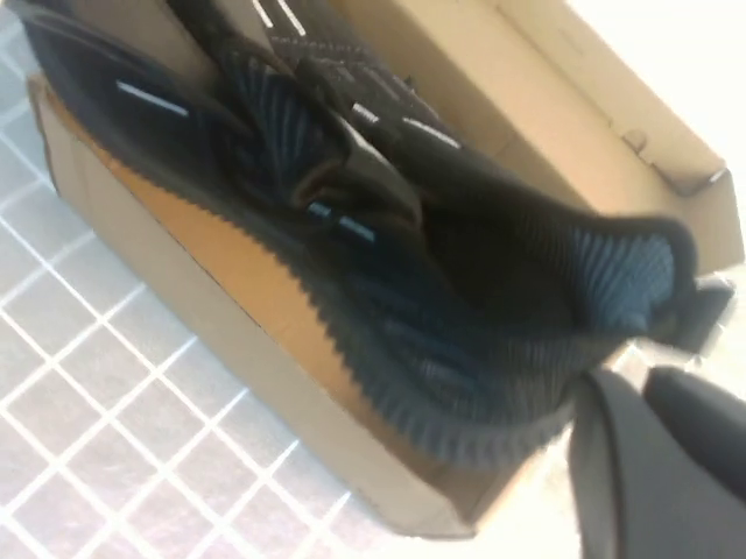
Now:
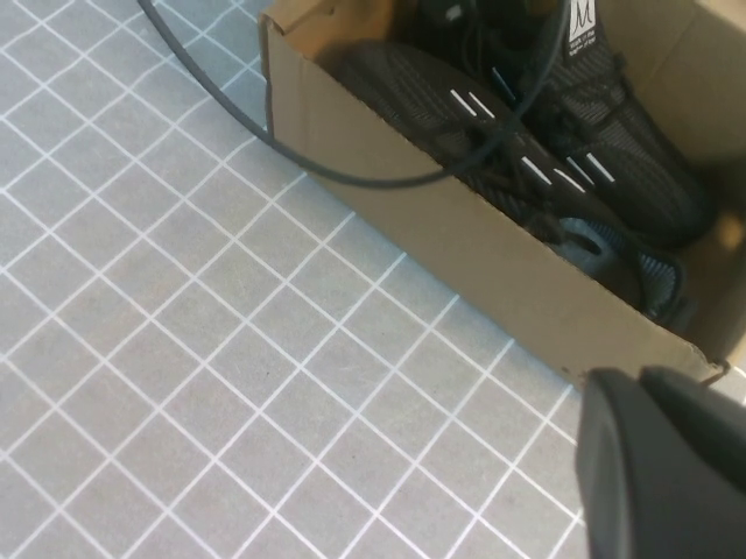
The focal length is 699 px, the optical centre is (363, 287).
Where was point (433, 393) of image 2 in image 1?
[203, 498]
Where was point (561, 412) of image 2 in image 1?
[334, 522]
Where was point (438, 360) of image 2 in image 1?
[215, 461]
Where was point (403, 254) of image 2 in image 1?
[194, 337]
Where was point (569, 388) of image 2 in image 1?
[347, 495]
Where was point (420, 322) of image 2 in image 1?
[200, 416]
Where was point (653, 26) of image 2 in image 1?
[470, 138]
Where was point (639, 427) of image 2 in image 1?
on the gripper
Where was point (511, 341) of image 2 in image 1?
[295, 442]
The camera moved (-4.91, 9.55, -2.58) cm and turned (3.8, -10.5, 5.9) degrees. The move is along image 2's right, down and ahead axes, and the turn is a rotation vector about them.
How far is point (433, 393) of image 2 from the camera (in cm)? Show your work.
In image 1: (203, 498)
Lens distortion: small
Without the rotation = (203, 498) rotated by (-3.8, 10.5, -5.9) degrees = (356, 553)
Shift in y = 553 − 393 = 160 px
Pixels from centre = 553 − 287 = 266 px
Depth = (focal length × move down − pixels from centre × move ahead) / shift = (699 × 9.55 − 266 × (-2.58)) / 160 = (6675.45 − (-686.28)) / 160 = 7361.73 / 160 = 46.0 cm
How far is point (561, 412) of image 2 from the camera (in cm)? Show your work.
In image 1: (334, 522)
Lens distortion: small
Without the rotation = (334, 522) rotated by (-3.8, 10.5, -5.9) degrees = (491, 573)
Shift in y = 573 − 412 = 161 px
Pixels from centre = 573 − 287 = 286 px
Depth = (focal length × move down − pixels from centre × move ahead) / shift = (699 × 9.55 − 286 × (-2.58)) / 161 = (6675.45 − (-737.88)) / 161 = 7413.33 / 161 = 46.0 cm
